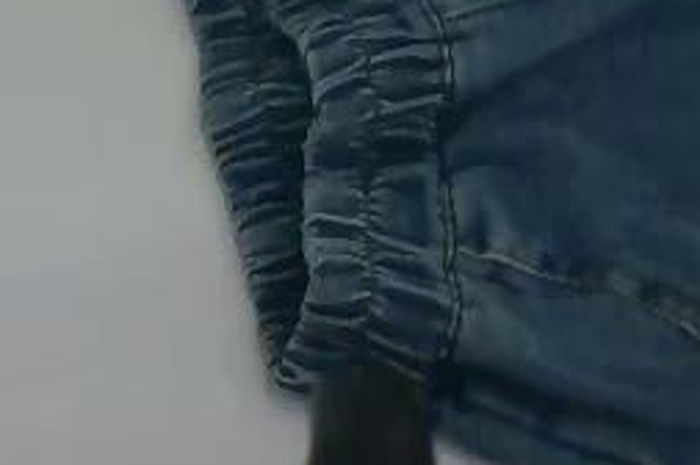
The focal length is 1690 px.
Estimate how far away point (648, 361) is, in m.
0.468
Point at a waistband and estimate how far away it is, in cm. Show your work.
Pixel: (325, 101)
Edges: (204, 114), (447, 56)
Apparent size = sqrt((447 - 204)**2 + (114 - 56)**2) = 250 px
True size ~ 7.7 cm
Depth = focal length * true size / apparent size = 1690 * 7.7 / 250 = 52.1 cm
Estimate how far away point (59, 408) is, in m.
0.481
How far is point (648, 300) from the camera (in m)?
0.483
